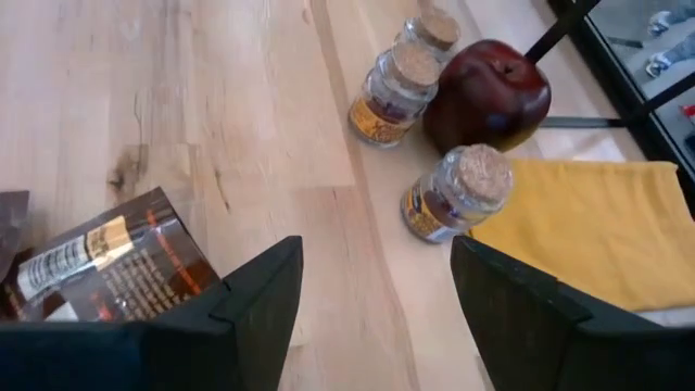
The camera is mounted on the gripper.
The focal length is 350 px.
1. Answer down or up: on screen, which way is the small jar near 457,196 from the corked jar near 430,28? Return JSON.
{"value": "down"}
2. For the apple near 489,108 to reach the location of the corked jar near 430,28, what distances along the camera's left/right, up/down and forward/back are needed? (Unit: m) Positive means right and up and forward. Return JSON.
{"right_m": -0.028, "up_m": 0.053, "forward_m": 0.018}
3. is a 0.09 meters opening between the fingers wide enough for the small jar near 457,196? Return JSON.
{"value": true}
